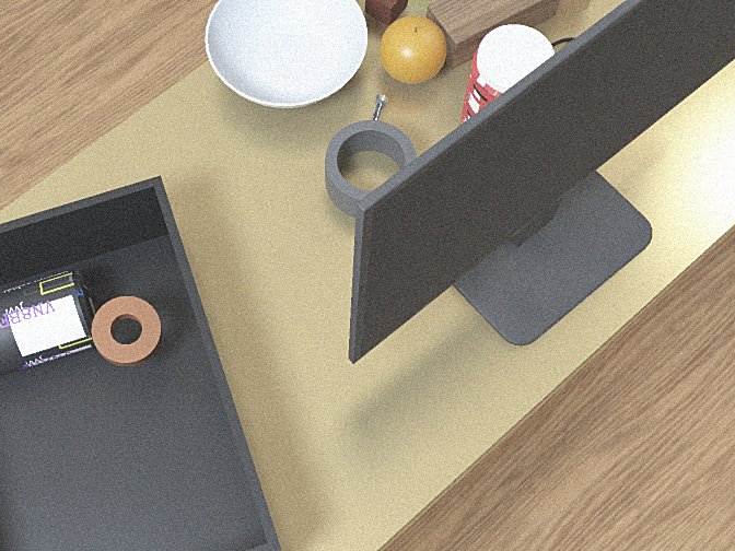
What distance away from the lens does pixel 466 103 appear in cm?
123.4

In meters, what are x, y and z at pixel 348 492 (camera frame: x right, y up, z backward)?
(-0.020, -0.223, -1.114)

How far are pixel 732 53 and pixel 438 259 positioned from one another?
0.437 meters

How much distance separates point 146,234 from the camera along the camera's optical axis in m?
1.196

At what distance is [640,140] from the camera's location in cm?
128.2

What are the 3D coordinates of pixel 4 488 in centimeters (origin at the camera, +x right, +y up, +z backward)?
(-37.2, -21.8, -110.0)

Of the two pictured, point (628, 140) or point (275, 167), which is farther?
point (275, 167)

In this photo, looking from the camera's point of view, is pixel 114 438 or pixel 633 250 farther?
pixel 633 250

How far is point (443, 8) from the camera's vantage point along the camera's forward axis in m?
1.277

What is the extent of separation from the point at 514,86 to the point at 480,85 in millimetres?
396

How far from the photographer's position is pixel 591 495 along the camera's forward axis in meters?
2.043

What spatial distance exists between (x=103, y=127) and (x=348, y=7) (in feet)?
3.797

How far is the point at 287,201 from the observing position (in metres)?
1.238

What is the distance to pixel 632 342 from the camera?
216.1cm

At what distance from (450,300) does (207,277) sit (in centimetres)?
26.9

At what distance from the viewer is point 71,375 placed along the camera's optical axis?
114.8 centimetres
